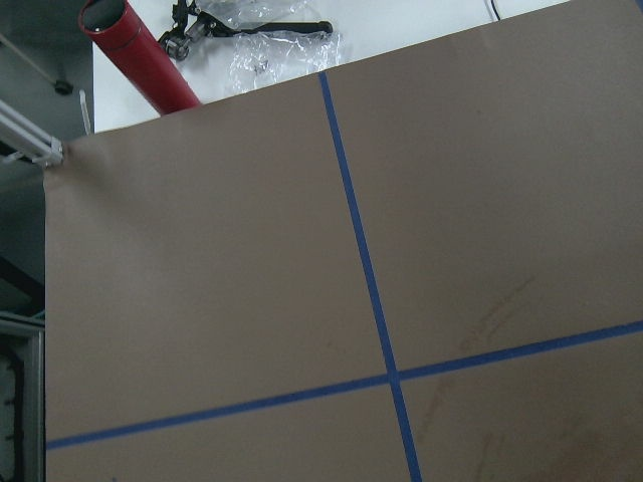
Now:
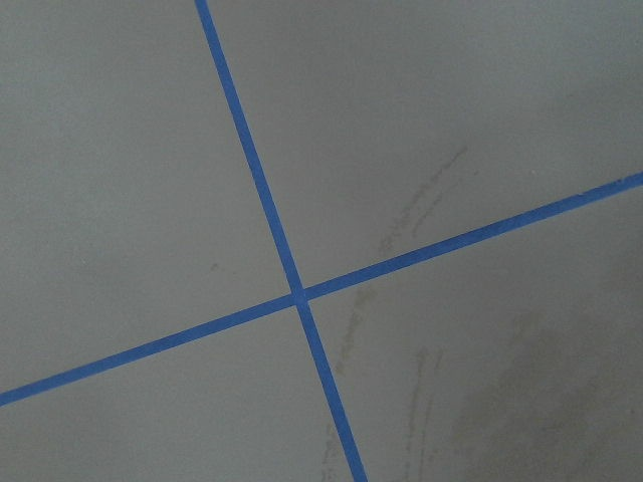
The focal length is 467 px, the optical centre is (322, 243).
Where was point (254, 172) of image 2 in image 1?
[367, 276]
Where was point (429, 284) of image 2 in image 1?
[498, 381]
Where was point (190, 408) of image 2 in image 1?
[298, 454]
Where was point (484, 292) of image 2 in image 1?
[542, 394]
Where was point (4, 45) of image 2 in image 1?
[196, 164]
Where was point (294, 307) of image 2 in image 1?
[388, 385]
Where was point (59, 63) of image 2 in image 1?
[234, 182]
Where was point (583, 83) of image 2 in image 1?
[628, 240]
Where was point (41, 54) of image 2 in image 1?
[222, 174]
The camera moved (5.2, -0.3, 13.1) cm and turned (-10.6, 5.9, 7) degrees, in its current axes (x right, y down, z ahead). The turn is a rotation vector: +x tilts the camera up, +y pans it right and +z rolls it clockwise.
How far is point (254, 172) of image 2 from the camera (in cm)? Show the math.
Same point in image 1: (367, 276)
Lens distortion: small
Without the rotation = (367, 276) rotated by (10.6, -5.9, -7) degrees = (317, 187)
Parallax in x = 317 - 254 = 63 px
Pixels from centre = 317 - 322 = -5 px
Depth = (focal length * move right - pixels from centre * move ahead) / parallax = (467 * 5.2 - (-5) * 13.1) / 63 = (2428.4 - (-65.5)) / 63 = 2493.9 / 63 = 39.6 cm
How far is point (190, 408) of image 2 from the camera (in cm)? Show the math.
Same point in image 1: (298, 454)
Lens distortion: small
Without the rotation = (298, 454) rotated by (10.6, -5.9, -7) degrees = (272, 362)
Parallax in x = 272 - 190 = 82 px
Pixels from centre = 272 - 322 = -50 px
Depth = (focal length * move right - pixels from centre * move ahead) / parallax = (467 * 5.2 - (-50) * 13.1) / 82 = (2428.4 - (-655)) / 82 = 3083.4 / 82 = 37.6 cm
